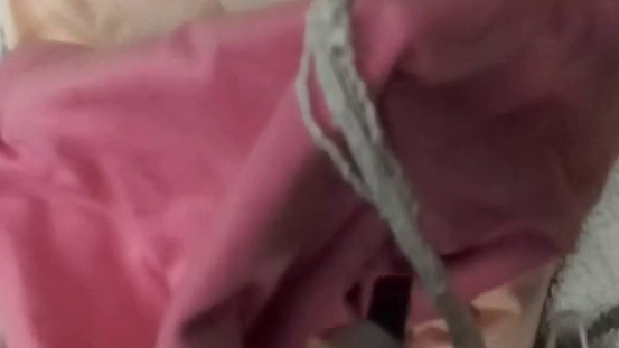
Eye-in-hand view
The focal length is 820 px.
As for point (108, 236) and point (382, 313), the farther away is point (108, 236).
Straight-line distance, point (388, 332) to point (382, 313): 0.4 cm.
Of point (592, 314) and point (388, 332), nearest the camera position is point (388, 332).
The straight-line distance between point (93, 325) and point (387, 264) is 8.5 cm.
Point (387, 264) lies at roughly 16.8 cm from the camera.
The distance from the camera to point (2, 27) comes out to 30.1 cm.
Between point (592, 314) and point (2, 27), the distance is 22.2 cm.
